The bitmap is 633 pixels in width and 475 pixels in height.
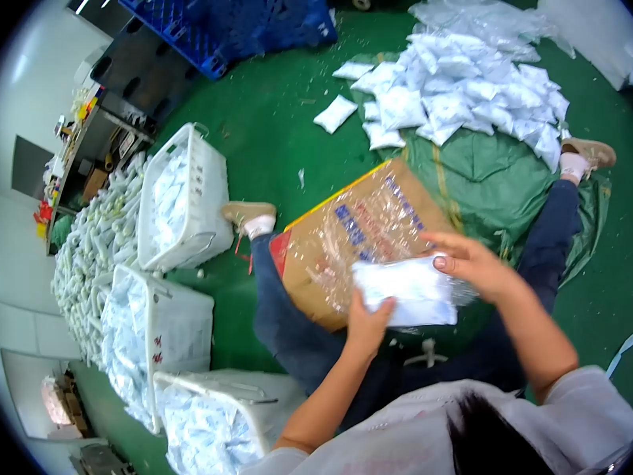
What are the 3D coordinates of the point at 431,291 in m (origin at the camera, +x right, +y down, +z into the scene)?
(0.169, 0.081, 0.325)

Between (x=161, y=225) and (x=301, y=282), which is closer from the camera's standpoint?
(x=301, y=282)

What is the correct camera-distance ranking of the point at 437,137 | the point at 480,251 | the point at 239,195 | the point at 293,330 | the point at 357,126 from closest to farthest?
1. the point at 480,251
2. the point at 293,330
3. the point at 437,137
4. the point at 357,126
5. the point at 239,195

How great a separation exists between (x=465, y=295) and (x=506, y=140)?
0.688 meters

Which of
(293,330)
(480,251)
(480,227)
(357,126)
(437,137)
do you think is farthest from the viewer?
(357,126)

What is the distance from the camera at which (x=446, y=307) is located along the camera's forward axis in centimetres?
32.0

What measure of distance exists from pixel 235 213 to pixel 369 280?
0.705 metres

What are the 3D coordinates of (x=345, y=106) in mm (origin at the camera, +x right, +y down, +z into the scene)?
(115, -541, 892)

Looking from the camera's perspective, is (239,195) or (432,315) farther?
(239,195)

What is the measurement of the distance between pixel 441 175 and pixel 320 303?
55.9 centimetres

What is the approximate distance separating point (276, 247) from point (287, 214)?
287 millimetres

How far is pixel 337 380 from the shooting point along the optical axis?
34.1cm

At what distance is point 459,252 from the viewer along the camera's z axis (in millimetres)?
307

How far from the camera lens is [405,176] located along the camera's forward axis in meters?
0.559

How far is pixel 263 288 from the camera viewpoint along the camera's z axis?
654 mm

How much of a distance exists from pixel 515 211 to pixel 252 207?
0.937 metres

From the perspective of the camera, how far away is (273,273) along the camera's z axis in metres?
0.662

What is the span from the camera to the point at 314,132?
3.205ft

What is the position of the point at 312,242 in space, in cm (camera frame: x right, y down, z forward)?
(-1.1, 1.4, 62.4)

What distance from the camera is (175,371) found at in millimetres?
716

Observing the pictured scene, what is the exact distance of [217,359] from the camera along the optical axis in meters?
0.923

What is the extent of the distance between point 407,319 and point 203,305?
873mm

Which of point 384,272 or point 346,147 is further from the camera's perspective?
point 346,147
